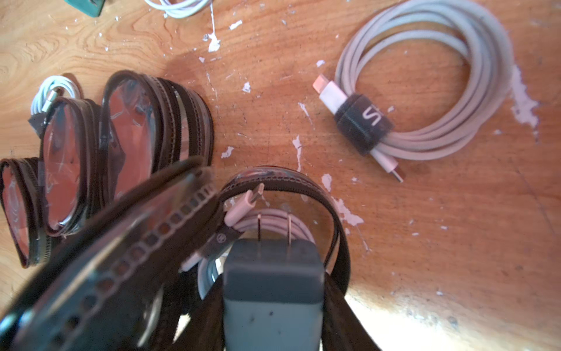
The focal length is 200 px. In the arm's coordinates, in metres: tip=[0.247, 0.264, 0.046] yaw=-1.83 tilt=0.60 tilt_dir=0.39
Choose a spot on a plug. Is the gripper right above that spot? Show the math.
Plug: at (273, 273)
Spot straight below the gripper: (275, 283)
Offset right in the image: about 0.008 m
Offset up in the image: about 0.016 m
Image right, in the arm's axes = (cos(yaw), sin(yaw)) = (cos(-1.83), sin(-1.83)) = (-0.256, -0.967)
Image up, in the arm's axes = (-sin(yaw), cos(yaw)) = (0.967, -0.256)
Move = offset right * image right + offset up * image up = 0.008 * (-0.256, -0.967) + 0.016 * (0.967, -0.256) = (0.013, -0.012) m
New position = tip + move = (0.247, 0.264) + (0.013, -0.012) = (0.260, 0.252) m
Length of the move = sqrt(0.013^2 + (-0.012)^2) = 0.018 m
Lined up (within 0.02 m)? 0.018 < 0.02, so yes
